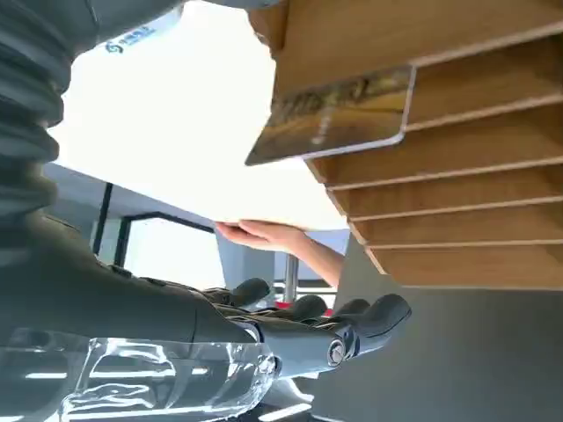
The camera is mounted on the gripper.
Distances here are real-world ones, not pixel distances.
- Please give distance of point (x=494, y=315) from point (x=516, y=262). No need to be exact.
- 10 centimeters
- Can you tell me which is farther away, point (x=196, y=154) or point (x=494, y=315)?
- point (x=196, y=154)
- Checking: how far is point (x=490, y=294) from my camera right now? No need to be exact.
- 28 centimeters
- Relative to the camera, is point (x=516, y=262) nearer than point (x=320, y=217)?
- yes
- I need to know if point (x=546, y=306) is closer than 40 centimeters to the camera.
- yes
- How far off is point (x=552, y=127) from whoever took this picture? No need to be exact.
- 13 centimeters
